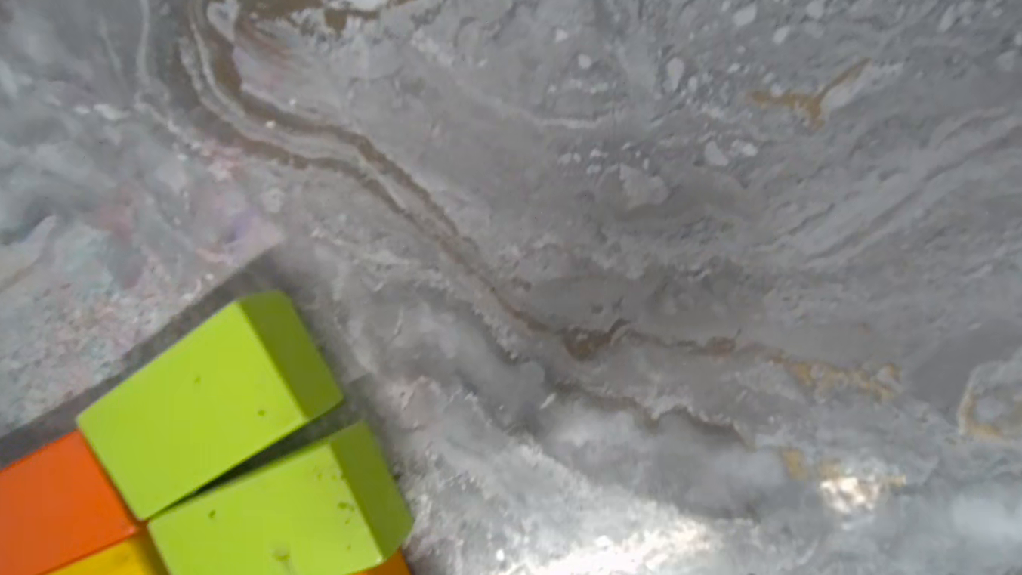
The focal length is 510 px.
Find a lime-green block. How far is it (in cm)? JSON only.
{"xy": [239, 384], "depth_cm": 11.6}
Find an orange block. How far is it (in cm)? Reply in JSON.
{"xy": [42, 513], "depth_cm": 13.4}
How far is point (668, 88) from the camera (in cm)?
10.3
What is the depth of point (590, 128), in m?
0.107
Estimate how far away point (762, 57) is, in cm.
9.9
